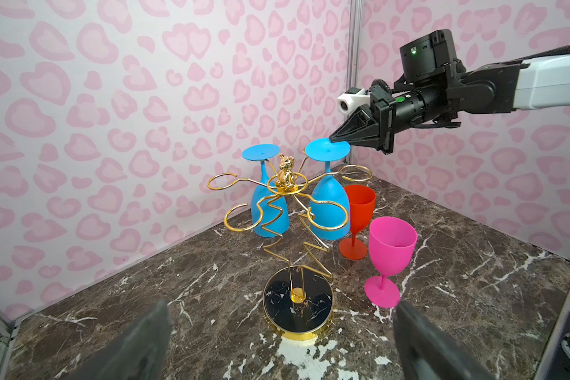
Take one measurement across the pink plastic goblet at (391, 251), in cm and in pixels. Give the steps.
Actual size ≈ 18.7 cm
Opposite edges: (387, 307), (394, 217)
Size in pixels = √((394 - 387)² + (307 - 217)²) = 90 px
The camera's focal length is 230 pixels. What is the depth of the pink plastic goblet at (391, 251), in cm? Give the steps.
Depth = focal length · actual size / size in pixels = 230 · 18.7 / 90 = 47.8 cm
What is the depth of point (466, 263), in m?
0.565
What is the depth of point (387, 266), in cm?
44.0
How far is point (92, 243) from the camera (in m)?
0.612
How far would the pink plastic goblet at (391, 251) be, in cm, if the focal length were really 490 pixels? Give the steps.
Depth = focal length · actual size / size in pixels = 490 · 18.7 / 90 = 101.8 cm
